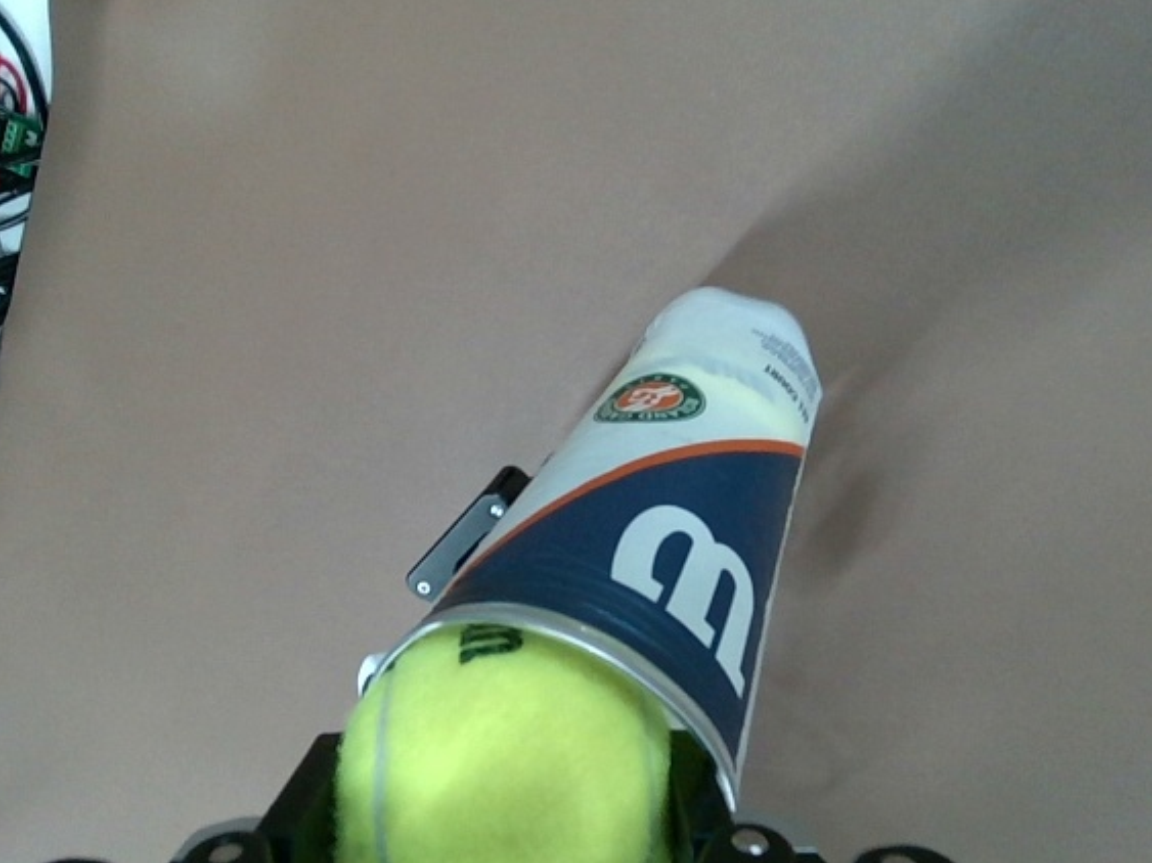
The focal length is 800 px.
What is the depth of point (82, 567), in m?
0.576
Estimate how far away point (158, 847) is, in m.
0.692
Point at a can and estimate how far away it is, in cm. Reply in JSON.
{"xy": [635, 553], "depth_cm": 15.5}
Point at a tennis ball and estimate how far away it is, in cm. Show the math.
Position in the image: (504, 763)
Opposite edges: (338, 793), (666, 793)
Size in the image = 666 - 338 = 328 px
Real size ~ 5.5 cm
Depth = focal length * real size / size in the image = 800 * 5.5 / 328 = 13.4 cm
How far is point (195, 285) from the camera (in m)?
0.435
